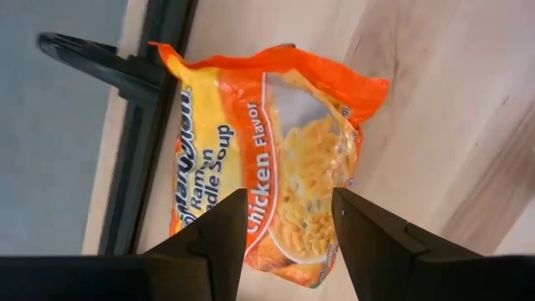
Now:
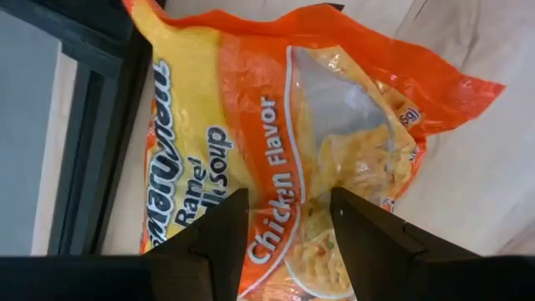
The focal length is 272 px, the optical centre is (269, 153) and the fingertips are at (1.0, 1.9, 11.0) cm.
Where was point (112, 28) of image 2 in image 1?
[151, 77]
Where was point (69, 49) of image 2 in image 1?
[123, 93]
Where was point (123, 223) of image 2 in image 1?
[155, 214]
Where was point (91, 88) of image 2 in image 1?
[134, 119]
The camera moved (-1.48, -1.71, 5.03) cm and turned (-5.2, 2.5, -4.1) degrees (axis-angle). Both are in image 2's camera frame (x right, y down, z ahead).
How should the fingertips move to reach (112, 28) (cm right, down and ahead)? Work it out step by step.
Same point in image 1: (151, 77)
Lens distortion: small
Without the rotation = (151, 77) rotated by (5.2, -2.5, 4.1) degrees = (140, 39)
Disparity in x = 140 - 112 = 28 px
Pixels from centre = 140 - 269 = -129 px
Depth = (focal length * move right - pixels from centre * move ahead) / disparity = (272 * (-1.48) - (-129) * 5.03) / 28 = (-402.56 - (-648.87)) / 28 = 246.31 / 28 = 8.8 cm
Right of the camera = (x - centre x) * depth / focal length = (112 - 269) * 8.8 / 272 = -5.1 cm
Down from the camera = (y - centre y) * depth / focal length = (28 - 153) * 8.8 / 272 = -4.0 cm
Offset = (right, down, depth) - fingertips = (-5.1, -4.0, 8.8) - (1.0, 1.9, 11.0) = (-6.1, -5.9, -2.2) cm
If I closed now, would that point be between the fingertips? no
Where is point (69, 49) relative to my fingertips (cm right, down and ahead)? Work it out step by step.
Same point in image 1: (123, 93)
Lens distortion: small
Without the rotation = (123, 93) rotated by (5.2, -2.5, 4.1) degrees = (109, 53)
Disparity in x = 109 - 69 = 40 px
Pixels from centre = 109 - 269 = -160 px
Depth = (focal length * move right - pixels from centre * move ahead) / disparity = (272 * (-1.48) - (-160) * 5.03) / 40 = (-402.56 - (-804.8)) / 40 = 402.24 / 40 = 10.1 cm
Right of the camera = (x - centre x) * depth / focal length = (69 - 269) * 10.1 / 272 = -7.4 cm
Down from the camera = (y - centre y) * depth / focal length = (49 - 153) * 10.1 / 272 = -3.9 cm
Offset = (right, down, depth) - fingertips = (-7.4, -3.9, 10.1) - (1.0, 1.9, 11.0) = (-8.4, -5.8, -0.9) cm
If I closed now, would that point be between the fingertips? no
